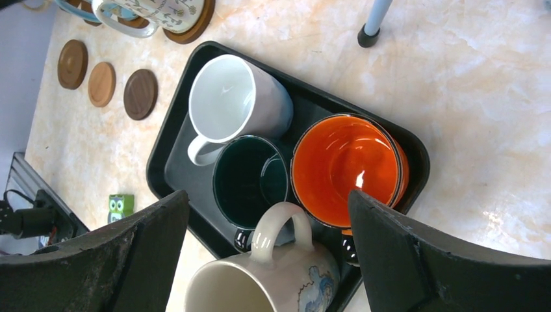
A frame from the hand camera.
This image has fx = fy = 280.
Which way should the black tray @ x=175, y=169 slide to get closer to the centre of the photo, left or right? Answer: right
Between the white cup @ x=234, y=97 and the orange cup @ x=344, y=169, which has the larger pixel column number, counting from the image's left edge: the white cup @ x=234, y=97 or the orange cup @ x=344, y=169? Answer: the orange cup
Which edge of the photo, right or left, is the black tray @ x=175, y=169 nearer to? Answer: left
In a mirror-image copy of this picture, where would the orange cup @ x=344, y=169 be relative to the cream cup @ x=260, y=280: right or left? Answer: left
